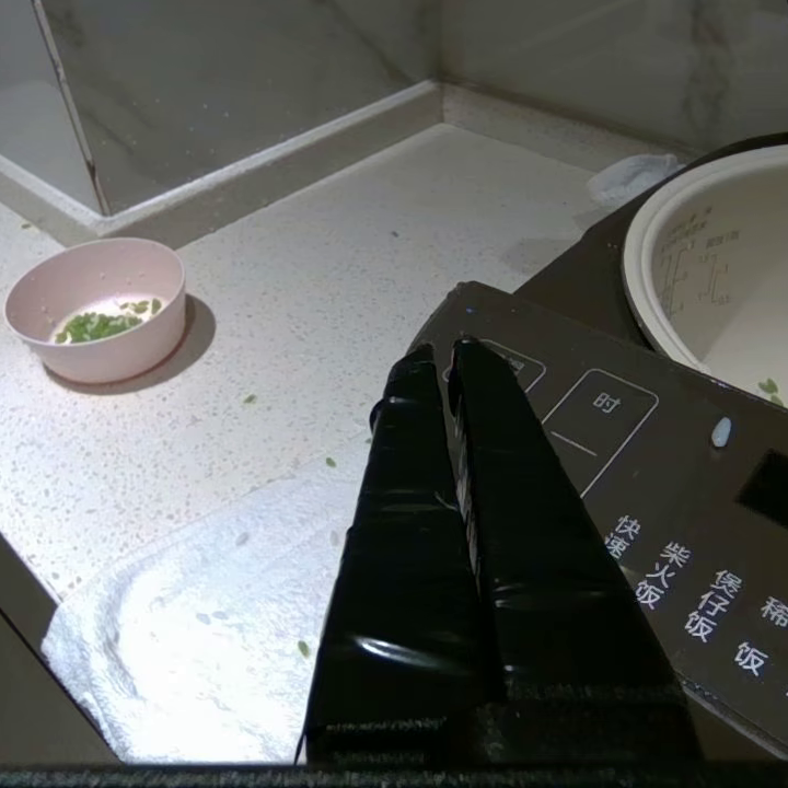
How wide must the gripper open to fit around the bowl located at column 112, row 275? Answer: ~11.8 cm.
Which one is closer up, the white cloth located at column 170, row 647 or the bowl located at column 112, row 275? Answer: The white cloth.
Straight-line distance, the bowl located at column 112, row 275 to the white cloth located at column 170, row 647? Answer: ~30.3 cm.
